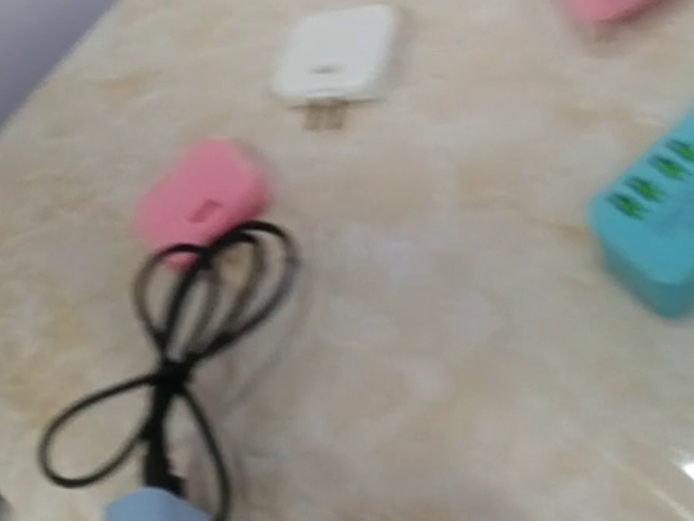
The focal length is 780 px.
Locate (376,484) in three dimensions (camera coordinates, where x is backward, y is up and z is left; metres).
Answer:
(-0.299, -0.088, -0.011)

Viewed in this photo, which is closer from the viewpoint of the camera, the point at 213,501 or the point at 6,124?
the point at 213,501

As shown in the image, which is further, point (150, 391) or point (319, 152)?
point (319, 152)

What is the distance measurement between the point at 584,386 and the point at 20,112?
1.470 feet

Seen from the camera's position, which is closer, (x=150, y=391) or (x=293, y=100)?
(x=150, y=391)

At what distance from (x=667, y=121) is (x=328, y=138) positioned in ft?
0.547

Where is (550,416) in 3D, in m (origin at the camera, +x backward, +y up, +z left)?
(-0.282, -0.058, -0.076)

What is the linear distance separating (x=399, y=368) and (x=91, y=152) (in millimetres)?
269

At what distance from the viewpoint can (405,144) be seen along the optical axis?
373 millimetres

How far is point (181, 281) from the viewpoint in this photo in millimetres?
342

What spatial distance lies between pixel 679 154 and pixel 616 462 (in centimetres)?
11.6

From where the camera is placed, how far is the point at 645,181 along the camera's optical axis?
0.905 feet

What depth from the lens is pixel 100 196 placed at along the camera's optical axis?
0.456 metres

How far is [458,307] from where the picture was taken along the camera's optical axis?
0.320 m

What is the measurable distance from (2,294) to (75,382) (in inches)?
3.98

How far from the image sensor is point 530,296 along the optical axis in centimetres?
30.9

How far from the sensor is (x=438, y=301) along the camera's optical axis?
32.6 cm

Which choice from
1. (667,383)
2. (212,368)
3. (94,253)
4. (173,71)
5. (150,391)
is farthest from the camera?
(173,71)

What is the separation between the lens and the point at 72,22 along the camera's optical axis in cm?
58.9

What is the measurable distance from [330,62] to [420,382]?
0.180 meters

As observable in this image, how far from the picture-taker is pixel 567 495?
0.873 feet

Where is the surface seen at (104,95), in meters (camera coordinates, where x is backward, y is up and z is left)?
(-0.505, 0.110, 0.162)

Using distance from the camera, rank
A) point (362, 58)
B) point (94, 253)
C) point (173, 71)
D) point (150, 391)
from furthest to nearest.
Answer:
point (173, 71) > point (94, 253) > point (362, 58) > point (150, 391)
